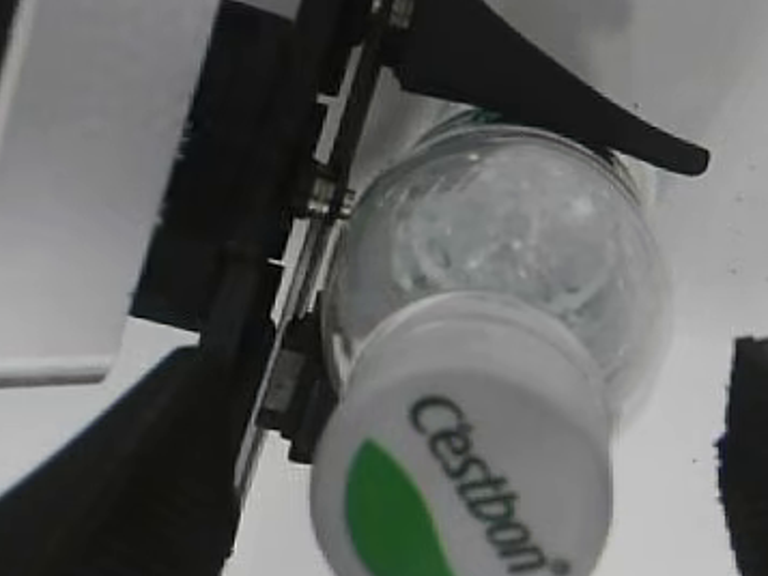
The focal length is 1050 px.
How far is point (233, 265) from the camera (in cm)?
20.2
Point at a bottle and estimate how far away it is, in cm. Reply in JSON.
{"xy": [470, 418], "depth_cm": 10.8}
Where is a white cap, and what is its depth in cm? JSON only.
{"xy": [459, 504], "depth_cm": 10.9}
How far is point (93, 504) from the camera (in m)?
0.084
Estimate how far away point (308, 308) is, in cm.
23.3
